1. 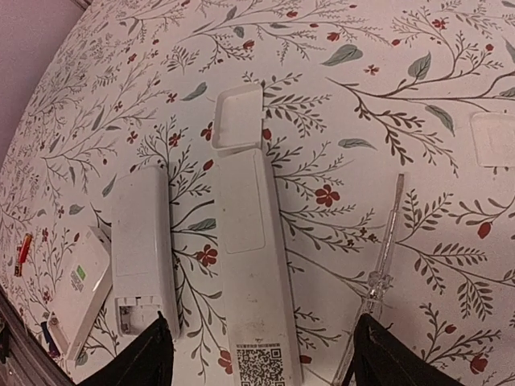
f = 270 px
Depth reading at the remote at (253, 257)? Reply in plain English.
14.7 centimeters from the camera.

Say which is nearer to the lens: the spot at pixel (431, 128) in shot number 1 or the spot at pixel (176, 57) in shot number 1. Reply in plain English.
The spot at pixel (431, 128) in shot number 1 is in front.

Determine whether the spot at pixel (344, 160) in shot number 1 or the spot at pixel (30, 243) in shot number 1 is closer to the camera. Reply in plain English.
The spot at pixel (344, 160) in shot number 1 is nearer.

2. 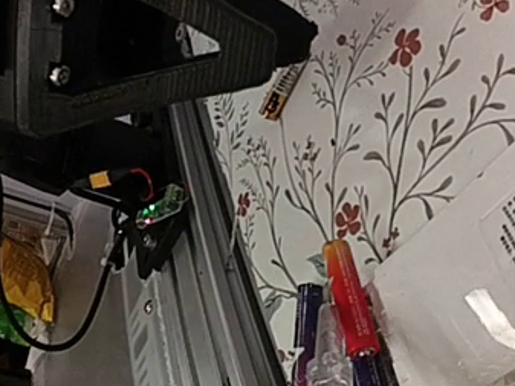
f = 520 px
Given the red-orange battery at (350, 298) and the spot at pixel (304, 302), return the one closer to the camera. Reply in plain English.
Going with the red-orange battery at (350, 298).

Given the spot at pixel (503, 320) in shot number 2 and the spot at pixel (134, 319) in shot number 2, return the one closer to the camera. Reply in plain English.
The spot at pixel (503, 320) in shot number 2 is in front.

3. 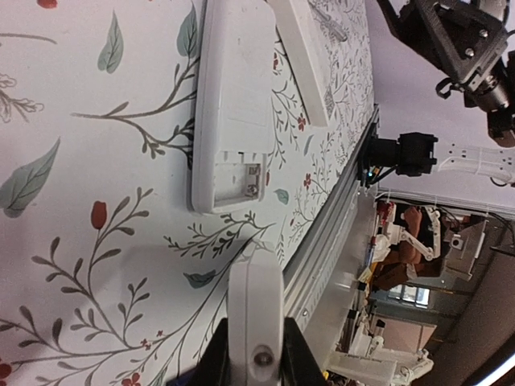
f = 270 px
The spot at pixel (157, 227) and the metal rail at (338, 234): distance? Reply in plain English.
Roughly 33.9 centimeters.

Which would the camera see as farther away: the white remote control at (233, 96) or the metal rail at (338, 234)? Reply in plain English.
My answer is the metal rail.

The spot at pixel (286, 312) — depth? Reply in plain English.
28.1 centimeters or so.

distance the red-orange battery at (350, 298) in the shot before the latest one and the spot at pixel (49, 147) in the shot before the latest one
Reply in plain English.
Straight line: 27.1 centimeters.

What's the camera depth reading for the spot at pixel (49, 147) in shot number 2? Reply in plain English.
That's 35.8 centimeters.

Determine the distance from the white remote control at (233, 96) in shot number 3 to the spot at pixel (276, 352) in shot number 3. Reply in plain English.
Around 11.4 centimeters, point to point.

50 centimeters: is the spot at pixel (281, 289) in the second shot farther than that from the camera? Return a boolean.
false

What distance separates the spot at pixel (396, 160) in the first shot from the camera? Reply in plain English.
15.4 centimeters from the camera.

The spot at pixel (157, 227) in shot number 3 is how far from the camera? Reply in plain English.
Around 12.3 centimeters.

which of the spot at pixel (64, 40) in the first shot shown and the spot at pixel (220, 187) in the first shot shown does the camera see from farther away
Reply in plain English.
The spot at pixel (64, 40) in the first shot shown, I'd say.

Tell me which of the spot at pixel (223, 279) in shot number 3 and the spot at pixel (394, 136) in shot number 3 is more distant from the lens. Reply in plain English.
The spot at pixel (394, 136) in shot number 3 is further away.

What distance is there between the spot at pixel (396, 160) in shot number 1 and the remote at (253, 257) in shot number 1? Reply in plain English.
10.4 centimeters

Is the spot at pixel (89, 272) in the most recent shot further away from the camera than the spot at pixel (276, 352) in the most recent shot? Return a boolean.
true

